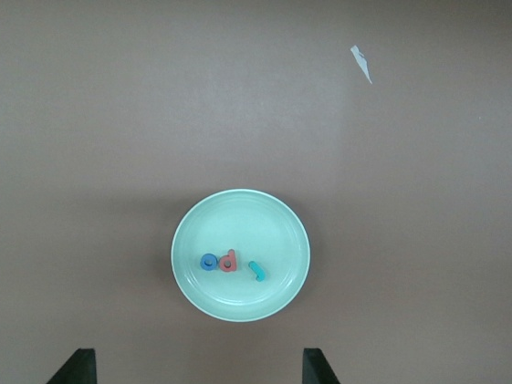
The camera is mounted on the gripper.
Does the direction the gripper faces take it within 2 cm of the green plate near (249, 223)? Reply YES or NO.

NO.

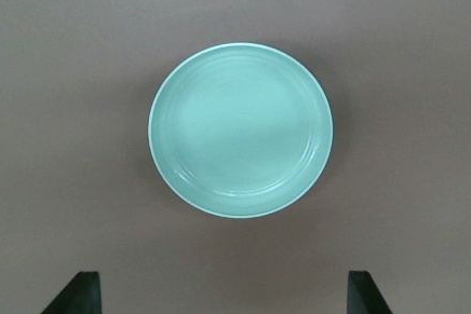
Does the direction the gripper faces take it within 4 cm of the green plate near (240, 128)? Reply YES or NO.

YES.

